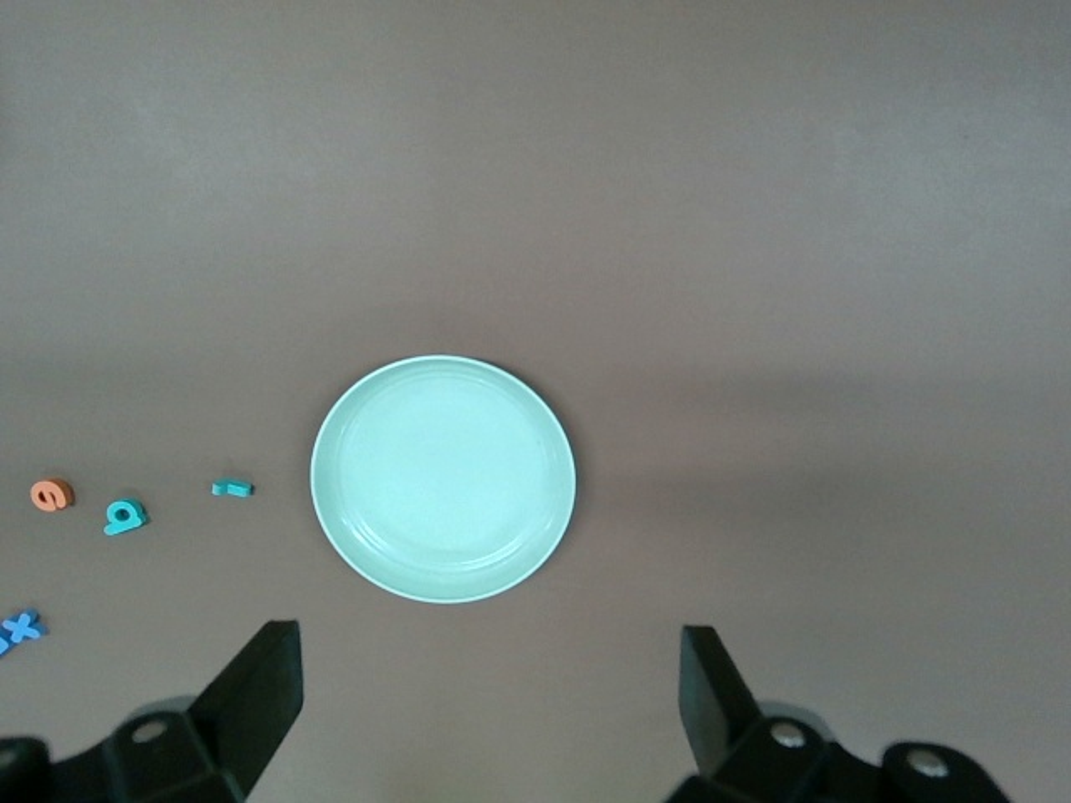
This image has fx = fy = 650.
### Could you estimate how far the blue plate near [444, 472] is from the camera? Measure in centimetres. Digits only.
50.5

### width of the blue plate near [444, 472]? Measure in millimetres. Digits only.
197

